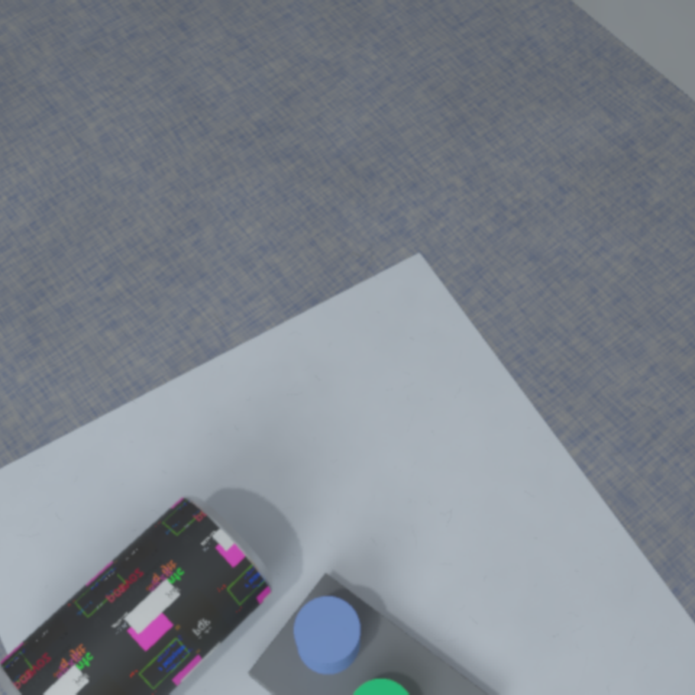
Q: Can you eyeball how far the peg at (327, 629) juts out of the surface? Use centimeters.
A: 2.9
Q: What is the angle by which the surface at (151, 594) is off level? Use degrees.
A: 4
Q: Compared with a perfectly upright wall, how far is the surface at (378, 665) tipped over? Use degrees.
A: 90
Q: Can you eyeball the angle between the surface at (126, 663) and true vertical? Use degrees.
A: 59
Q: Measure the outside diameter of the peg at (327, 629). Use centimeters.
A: 3.2
